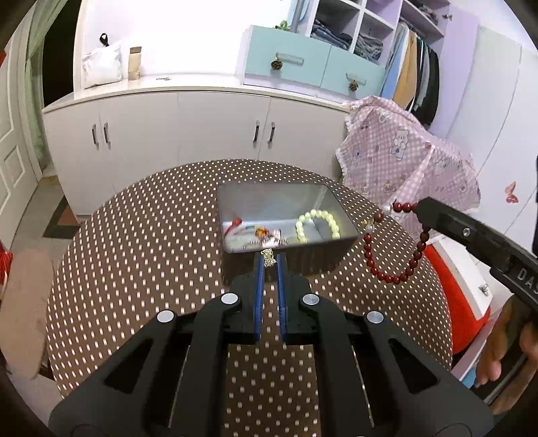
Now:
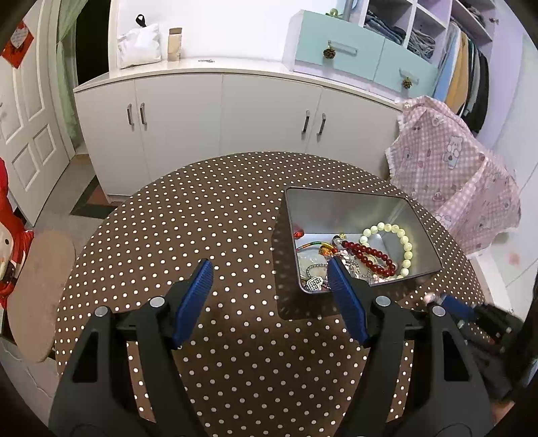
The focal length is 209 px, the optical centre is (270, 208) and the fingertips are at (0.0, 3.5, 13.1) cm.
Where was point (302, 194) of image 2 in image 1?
[231, 188]
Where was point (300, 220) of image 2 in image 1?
[235, 210]
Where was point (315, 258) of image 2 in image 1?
[250, 238]
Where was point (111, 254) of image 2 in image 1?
[85, 263]
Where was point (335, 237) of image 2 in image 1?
[270, 223]
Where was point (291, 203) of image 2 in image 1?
[221, 195]
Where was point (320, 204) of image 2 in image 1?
[247, 195]
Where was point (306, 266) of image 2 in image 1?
[241, 244]
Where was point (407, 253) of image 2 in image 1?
[334, 234]
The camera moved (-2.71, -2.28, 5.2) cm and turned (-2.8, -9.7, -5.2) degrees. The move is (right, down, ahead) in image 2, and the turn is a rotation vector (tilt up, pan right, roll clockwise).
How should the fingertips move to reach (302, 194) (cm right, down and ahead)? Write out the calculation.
In image 1: (231, 188)
Lens distortion: small
With the camera's turn undone = (231, 188) rotated by (2.8, 9.7, 5.2) degrees = (269, 176)
Disparity in x = 269 - 302 = -33 px
Pixels from centre = 269 - 270 = -1 px
Depth = (focal length * move right - pixels from centre * move ahead) / disparity = (209 * (-2.71) - (-1) * 5.2) / (-33) = (-566.39 - (-5.2)) / (-33) = -561.19 / (-33) = 17.0 cm
Right of the camera = (x - centre x) * depth / focal length = (302 - 270) * 17.0 / 209 = 2.6 cm
Down from the camera = (y - centre y) * depth / focal length = (194 - 208) * 17.0 / 209 = -1.1 cm
From the fingertips = (right, down, depth) - fingertips = (2.6, -1.1, 17.0) - (0.0, 3.5, 13.1) = (2.6, -4.6, 3.9) cm
If I closed now, would that point be between the fingertips? no
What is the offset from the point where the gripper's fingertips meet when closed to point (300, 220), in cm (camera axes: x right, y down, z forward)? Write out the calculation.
In image 1: (235, 210)
Lens distortion: small
With the camera's turn undone = (235, 210) rotated by (2.8, 9.7, 5.2) degrees = (271, 198)
Disparity in x = 271 - 300 = -29 px
Pixels from centre = 271 - 270 = 1 px
Depth = (focal length * move right - pixels from centre * move ahead) / disparity = (209 * (-2.71) - 1 * 5.2) / (-29) = (-566.39 - 5.2) / (-29) = -571.59 / (-29) = 19.7 cm
Right of the camera = (x - centre x) * depth / focal length = (300 - 270) * 19.7 / 209 = 2.8 cm
Down from the camera = (y - centre y) * depth / focal length = (220 - 208) * 19.7 / 209 = 1.1 cm
From the fingertips = (right, down, depth) - fingertips = (2.8, 1.1, 19.7) - (0.0, 3.5, 13.1) = (2.8, -2.4, 6.6) cm
If I closed now, would that point be between the fingertips? no
